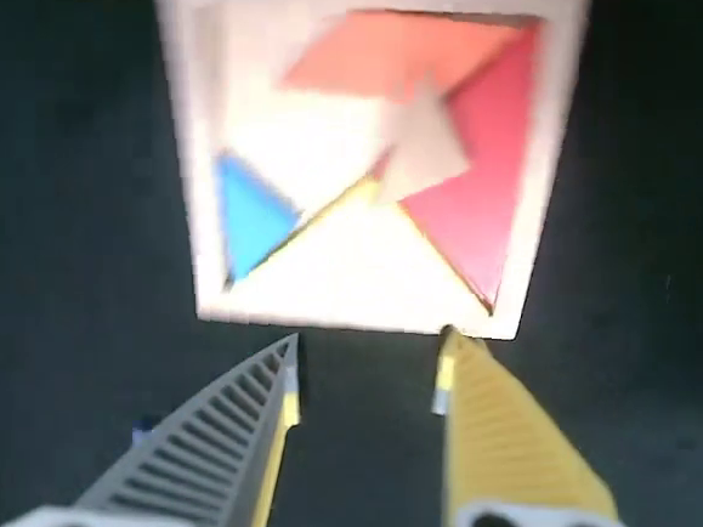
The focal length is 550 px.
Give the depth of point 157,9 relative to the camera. Roughly 175mm.
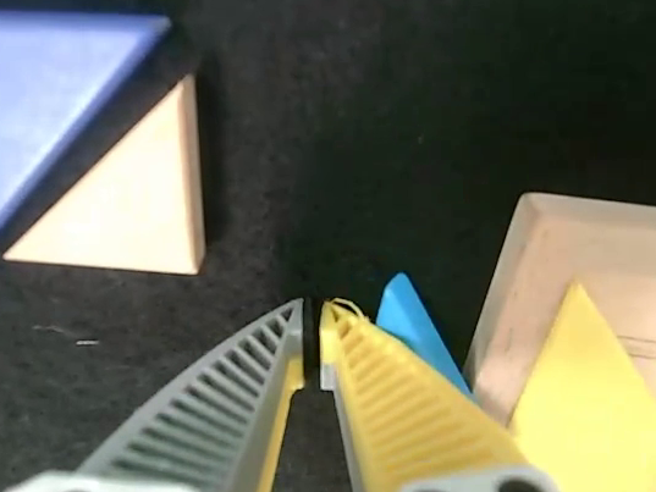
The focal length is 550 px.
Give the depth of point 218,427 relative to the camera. Roughly 88mm.
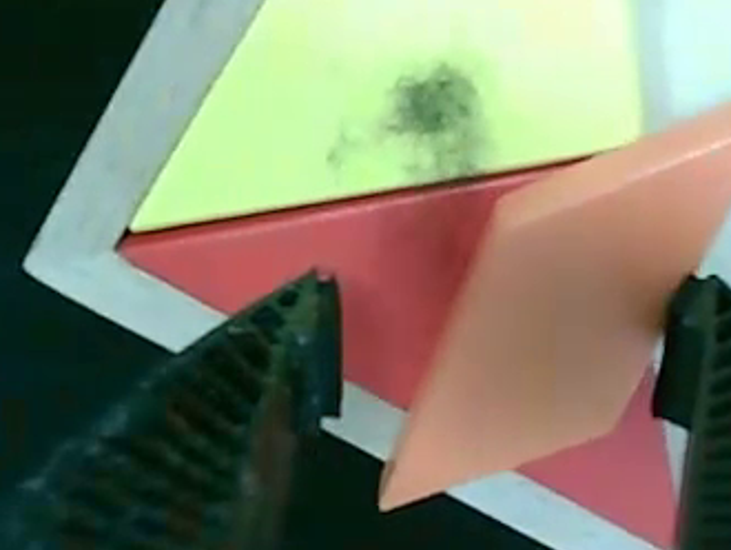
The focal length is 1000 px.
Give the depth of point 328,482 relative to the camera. Roughly 168mm.
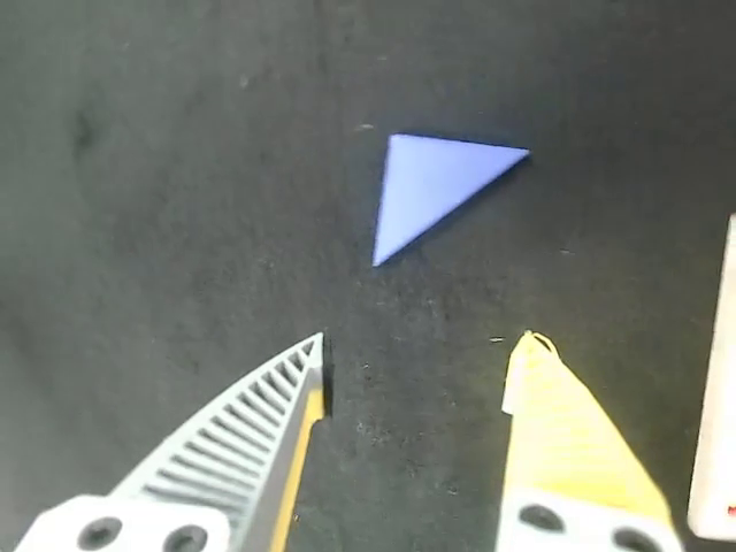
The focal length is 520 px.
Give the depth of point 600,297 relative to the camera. Roughly 193mm.
